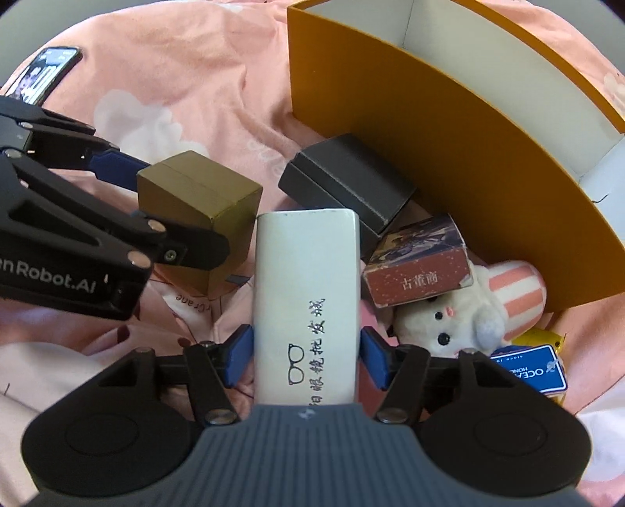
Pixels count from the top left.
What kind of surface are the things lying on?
Rumpled pink fabric with pale patterns
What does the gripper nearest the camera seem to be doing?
It seems to be gripping a white case with a glasses drawing on it, or getting ready to pick it up.
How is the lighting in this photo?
Soft and fairly even
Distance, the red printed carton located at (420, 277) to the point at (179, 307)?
0.147 m
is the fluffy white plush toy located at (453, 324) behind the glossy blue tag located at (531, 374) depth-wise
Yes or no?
Yes
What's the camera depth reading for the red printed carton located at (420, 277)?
0.143 m
